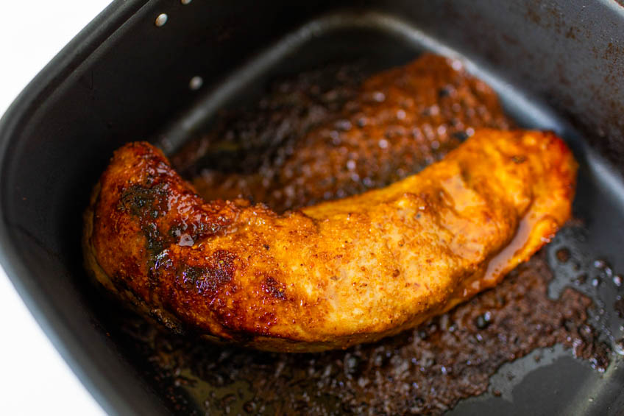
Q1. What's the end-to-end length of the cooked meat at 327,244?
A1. The longest measurement of the cooked meat at 327,244 is around 20 cm.

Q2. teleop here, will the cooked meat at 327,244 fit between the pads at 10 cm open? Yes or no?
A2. yes

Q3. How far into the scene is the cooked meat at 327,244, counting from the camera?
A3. From the viewpoint of this photo, the cooked meat at 327,244 is 39 cm away.

